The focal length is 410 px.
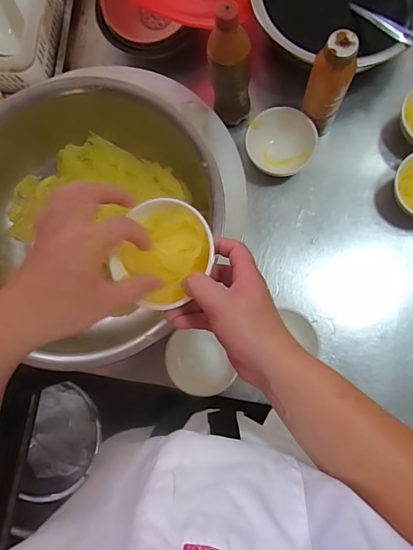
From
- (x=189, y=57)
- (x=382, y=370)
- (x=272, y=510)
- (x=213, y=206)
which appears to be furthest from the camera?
(x=189, y=57)

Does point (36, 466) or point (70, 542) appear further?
point (36, 466)

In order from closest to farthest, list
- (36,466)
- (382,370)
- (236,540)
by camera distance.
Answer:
1. (236,540)
2. (382,370)
3. (36,466)

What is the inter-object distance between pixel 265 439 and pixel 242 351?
0.148 meters

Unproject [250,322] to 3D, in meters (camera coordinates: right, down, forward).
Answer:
(0.039, 0.041, 0.361)

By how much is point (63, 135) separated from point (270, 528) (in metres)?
0.652

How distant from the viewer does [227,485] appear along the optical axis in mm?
316

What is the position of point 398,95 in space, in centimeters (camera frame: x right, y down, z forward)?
(32.6, -30.4, 70.3)

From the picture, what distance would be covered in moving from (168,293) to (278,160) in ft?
1.268

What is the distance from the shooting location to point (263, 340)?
0.357 metres

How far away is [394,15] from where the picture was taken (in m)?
0.695

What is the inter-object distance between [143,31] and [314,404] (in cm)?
67.0

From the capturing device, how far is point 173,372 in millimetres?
620

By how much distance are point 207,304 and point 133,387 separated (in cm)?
116.9

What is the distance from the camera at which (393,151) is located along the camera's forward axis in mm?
698

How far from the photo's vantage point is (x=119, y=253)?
42.9 centimetres

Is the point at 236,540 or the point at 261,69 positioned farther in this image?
the point at 261,69

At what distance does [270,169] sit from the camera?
70.3 cm

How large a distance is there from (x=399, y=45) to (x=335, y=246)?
316 millimetres

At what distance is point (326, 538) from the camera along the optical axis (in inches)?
11.08

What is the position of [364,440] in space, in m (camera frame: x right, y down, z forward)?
(0.125, 0.131, 0.329)

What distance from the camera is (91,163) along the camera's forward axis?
63.5 cm

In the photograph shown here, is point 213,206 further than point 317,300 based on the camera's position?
No
